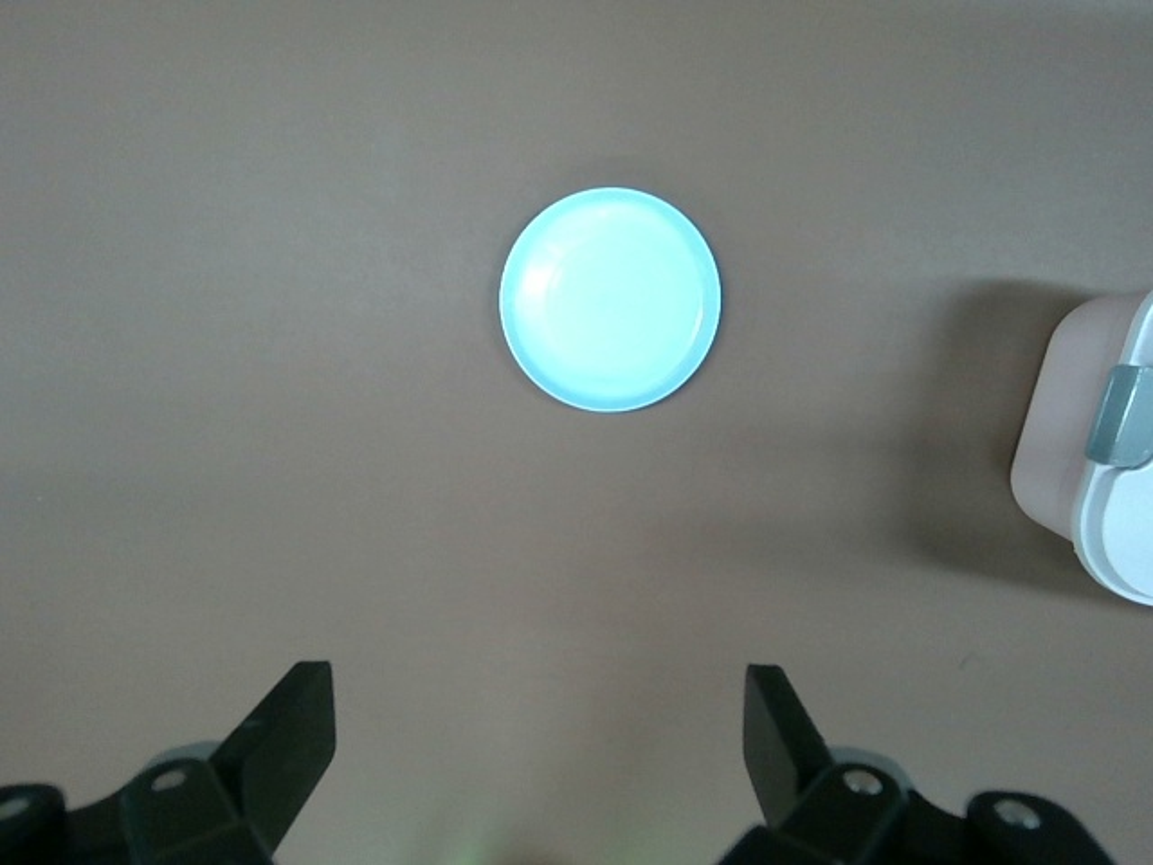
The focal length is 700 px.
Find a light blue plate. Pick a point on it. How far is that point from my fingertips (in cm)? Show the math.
Where the fingertips would meet: pixel (538, 704), depth ≈ 16.4 cm
Light blue plate: pixel (609, 287), depth ≈ 59.6 cm
Forward = object depth - fingertip depth = 59.6 - 16.4 = 43.2 cm
Right of the fingertips ≈ 3.4 cm
Down from the fingertips ≈ -19.3 cm
Total distance = sqrt(forward^2 + right^2 + down^2) = sqrt(43.2^2 + 3.4^2 + (-19.3)^2) = 47.4 cm
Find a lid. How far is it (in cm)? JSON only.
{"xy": [1114, 505], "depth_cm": 45.4}
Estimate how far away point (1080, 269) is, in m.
0.578
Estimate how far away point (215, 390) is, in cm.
63.4
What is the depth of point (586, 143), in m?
0.585
